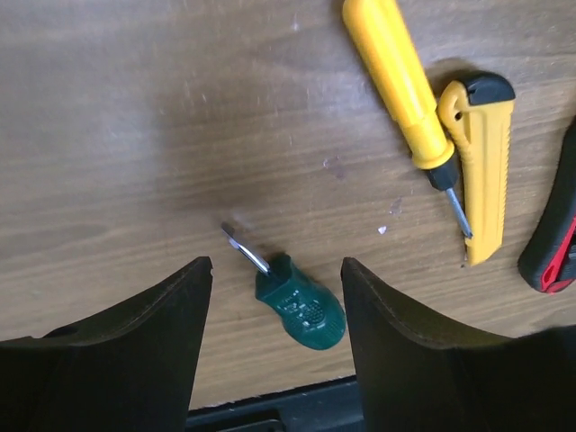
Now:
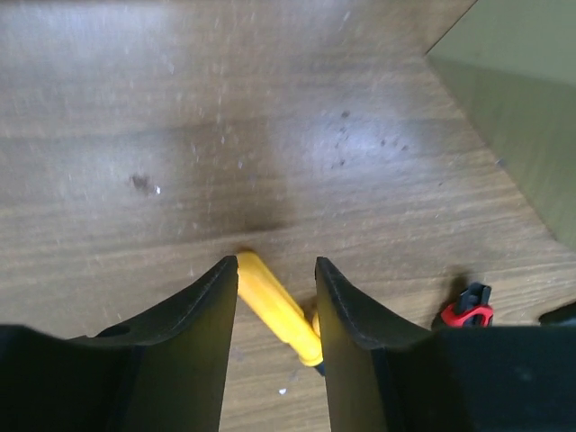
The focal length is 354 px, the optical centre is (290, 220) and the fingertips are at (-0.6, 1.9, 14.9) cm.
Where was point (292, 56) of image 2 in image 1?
out of view
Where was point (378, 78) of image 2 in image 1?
out of view
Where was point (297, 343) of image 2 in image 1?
[421, 129]
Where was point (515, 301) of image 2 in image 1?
out of view
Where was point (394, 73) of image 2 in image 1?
out of view
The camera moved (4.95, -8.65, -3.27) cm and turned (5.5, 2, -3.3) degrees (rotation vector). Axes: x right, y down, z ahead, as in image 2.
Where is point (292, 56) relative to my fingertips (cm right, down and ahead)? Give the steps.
Match in image 1: out of view, so can't triangulate
Estimated depth: about 13.1 cm
Right of the camera = (x - centre x) * depth / focal length = (292 - 290) * 13.1 / 354 = 0.1 cm
Down from the camera = (y - centre y) * depth / focal length = (56 - 220) * 13.1 / 354 = -6.1 cm
From the fingertips = (right, down, depth) - fingertips = (0.1, -6.1, 13.1) - (-0.6, 1.9, 14.9) = (0.7, -8.0, -1.8) cm
Between the fingers? no
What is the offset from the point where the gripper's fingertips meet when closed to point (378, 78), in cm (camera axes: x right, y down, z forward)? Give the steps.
Match in image 1: out of view, so can't triangulate
Estimated depth: about 14.1 cm
Right of the camera = (x - centre x) * depth / focal length = (378 - 290) * 14.1 / 354 = 3.5 cm
Down from the camera = (y - centre y) * depth / focal length = (78 - 220) * 14.1 / 354 = -5.7 cm
From the fingertips = (right, down, depth) - fingertips = (3.5, -5.7, 14.1) - (-0.6, 1.9, 14.9) = (4.1, -7.6, -0.8) cm
Between the fingers? no
